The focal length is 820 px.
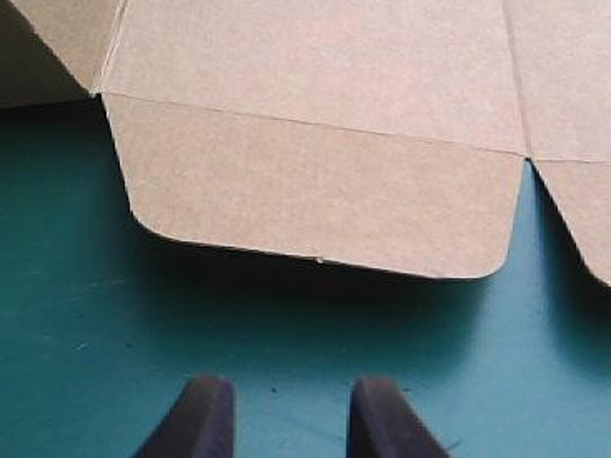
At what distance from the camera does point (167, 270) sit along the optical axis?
12.03 inches

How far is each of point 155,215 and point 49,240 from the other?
0.174 feet

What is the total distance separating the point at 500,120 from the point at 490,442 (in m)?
0.15

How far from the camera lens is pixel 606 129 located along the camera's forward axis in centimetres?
36.6

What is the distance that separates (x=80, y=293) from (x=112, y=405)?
0.155 feet

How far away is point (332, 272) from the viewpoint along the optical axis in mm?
308

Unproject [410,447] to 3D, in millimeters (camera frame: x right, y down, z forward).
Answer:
(12, 26, 97)

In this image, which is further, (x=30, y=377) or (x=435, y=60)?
(x=435, y=60)

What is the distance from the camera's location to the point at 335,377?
11.04 inches

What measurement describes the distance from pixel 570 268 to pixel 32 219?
0.21 m

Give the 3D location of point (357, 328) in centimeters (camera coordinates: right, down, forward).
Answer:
(1.8, 3.5, 29.2)

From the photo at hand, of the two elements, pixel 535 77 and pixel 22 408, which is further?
pixel 535 77

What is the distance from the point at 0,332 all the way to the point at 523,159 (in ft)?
0.72

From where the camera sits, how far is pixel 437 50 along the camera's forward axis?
0.40 meters

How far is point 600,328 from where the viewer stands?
0.30m

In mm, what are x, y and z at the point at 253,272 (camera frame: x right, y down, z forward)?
(-19, 16, 306)

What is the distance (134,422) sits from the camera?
0.27 meters

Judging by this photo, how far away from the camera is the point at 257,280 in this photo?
304 mm

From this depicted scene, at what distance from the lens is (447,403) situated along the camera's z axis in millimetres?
276

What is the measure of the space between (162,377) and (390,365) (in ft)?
0.26
